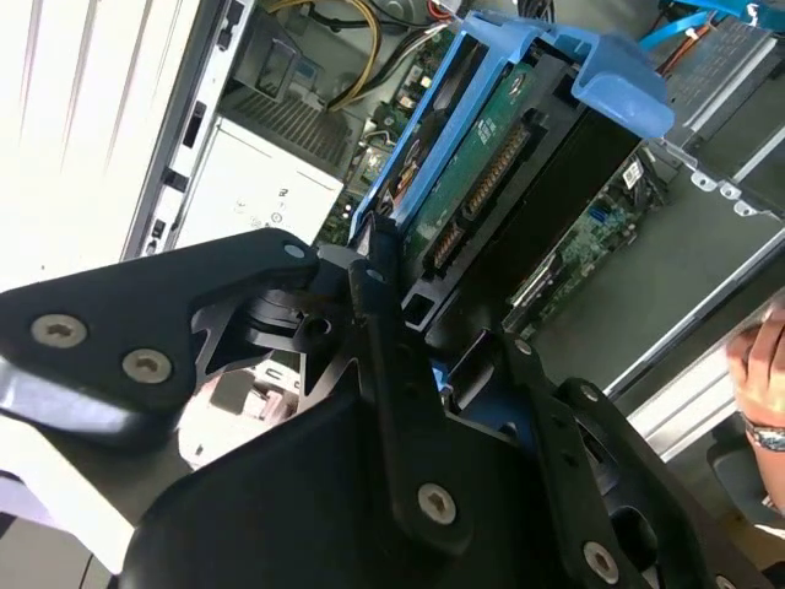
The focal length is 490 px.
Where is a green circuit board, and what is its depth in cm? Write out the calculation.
Pixel: (475, 168)
Endpoints: (408, 275), (534, 76)
Size in pixels = sqrt((534 - 408)^2 + (275 - 76)^2) = 236 px
True size: about 5.9 cm
Depth = focal length * true size / size in pixels = 490 * 5.9 / 236 = 12.2 cm
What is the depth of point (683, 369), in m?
0.327
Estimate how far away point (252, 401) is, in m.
0.581
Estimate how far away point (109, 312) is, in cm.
7.3
